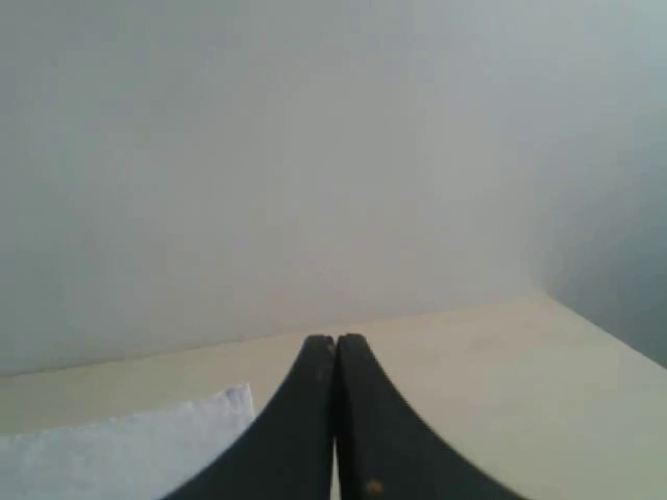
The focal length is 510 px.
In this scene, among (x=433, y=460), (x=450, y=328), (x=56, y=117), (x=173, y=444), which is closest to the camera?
(x=433, y=460)

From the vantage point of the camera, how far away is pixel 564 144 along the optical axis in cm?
67.9

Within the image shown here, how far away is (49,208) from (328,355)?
613 mm

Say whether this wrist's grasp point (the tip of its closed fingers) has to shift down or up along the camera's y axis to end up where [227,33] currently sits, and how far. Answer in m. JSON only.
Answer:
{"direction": "up", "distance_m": 0.252}

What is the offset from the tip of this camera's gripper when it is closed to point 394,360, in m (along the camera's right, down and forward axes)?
(0.073, 0.122, 0.492)

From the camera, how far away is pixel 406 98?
2.062 feet

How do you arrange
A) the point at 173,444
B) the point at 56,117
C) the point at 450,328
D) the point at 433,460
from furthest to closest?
the point at 450,328
the point at 56,117
the point at 173,444
the point at 433,460

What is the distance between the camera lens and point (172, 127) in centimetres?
60.3

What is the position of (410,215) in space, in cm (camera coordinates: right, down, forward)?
(10.4, -2.0, 68.3)

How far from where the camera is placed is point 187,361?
660mm

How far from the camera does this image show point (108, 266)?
64.8 cm

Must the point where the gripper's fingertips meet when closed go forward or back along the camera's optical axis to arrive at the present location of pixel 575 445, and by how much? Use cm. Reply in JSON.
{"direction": "forward", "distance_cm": 33.0}

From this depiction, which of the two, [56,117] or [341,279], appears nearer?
[56,117]

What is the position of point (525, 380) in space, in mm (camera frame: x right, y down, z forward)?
(206, 160, 552)

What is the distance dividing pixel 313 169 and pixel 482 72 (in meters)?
0.238

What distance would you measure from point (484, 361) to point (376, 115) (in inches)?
12.56

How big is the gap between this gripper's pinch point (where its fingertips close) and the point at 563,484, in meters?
0.379

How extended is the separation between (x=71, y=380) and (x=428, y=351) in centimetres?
44.1

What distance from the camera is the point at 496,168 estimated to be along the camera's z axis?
0.678 metres

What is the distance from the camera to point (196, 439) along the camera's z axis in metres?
0.503

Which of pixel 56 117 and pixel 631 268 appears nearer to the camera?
pixel 56 117

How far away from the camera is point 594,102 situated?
0.665m

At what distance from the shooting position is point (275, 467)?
0.221 feet

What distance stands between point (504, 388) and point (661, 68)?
45.9 cm

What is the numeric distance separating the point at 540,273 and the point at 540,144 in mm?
189

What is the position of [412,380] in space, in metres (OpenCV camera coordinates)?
(0.088, 0.166, 0.569)

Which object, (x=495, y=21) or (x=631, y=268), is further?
(x=631, y=268)
